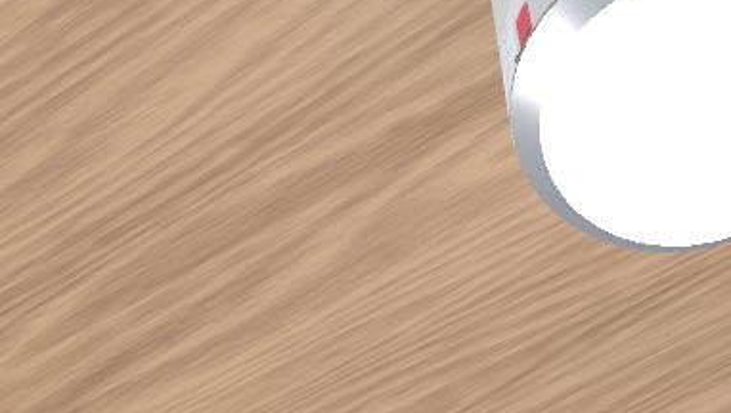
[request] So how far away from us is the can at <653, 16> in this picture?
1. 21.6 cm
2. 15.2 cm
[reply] 2
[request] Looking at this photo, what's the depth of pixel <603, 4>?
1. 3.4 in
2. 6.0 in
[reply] 2
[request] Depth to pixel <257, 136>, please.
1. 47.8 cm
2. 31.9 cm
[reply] 2
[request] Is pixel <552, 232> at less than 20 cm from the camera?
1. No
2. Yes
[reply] 1
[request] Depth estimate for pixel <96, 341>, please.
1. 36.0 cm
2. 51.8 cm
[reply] 1
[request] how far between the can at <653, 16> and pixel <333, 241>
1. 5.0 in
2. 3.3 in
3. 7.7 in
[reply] 3
